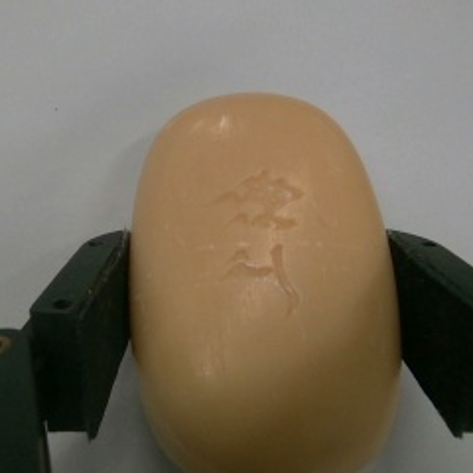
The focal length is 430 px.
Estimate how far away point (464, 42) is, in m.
0.153
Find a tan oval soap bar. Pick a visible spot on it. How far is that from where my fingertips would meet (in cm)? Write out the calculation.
Where the fingertips would meet: pixel (247, 265), depth ~ 11.4 cm
Tan oval soap bar: pixel (267, 322), depth ~ 7.5 cm
Forward = object depth - fingertip depth = 7.5 - 11.4 = -3.9 cm
Right of the fingertips ~ 0.0 cm
Down from the fingertips ~ 0.8 cm
Distance = sqrt(forward**2 + right**2 + down**2) = sqrt((-3.9)**2 + 0.0**2 + 0.8**2) = 4.0 cm
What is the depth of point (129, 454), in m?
0.098
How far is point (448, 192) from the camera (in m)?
0.128
